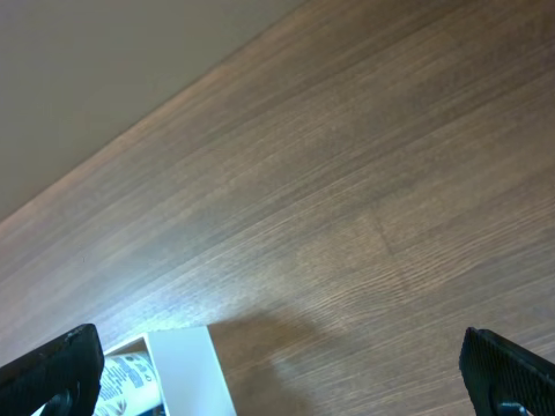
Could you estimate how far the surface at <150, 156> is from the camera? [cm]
53.2 centimeters

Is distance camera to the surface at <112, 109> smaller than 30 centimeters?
No

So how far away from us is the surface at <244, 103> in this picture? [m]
0.491 meters

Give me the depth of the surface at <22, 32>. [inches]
15.3 inches

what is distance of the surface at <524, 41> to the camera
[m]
0.375 meters

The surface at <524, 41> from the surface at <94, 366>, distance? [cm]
46.4 centimeters

